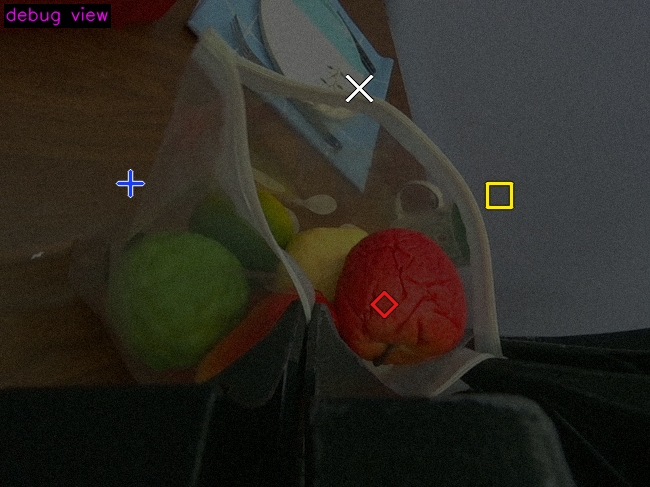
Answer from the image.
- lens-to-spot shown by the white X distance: 62.9 centimetres
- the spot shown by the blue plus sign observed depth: 34.1 centimetres
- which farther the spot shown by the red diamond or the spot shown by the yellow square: the spot shown by the yellow square
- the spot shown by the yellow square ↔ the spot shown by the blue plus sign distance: 63.8 centimetres
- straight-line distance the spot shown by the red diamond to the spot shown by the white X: 53.1 centimetres
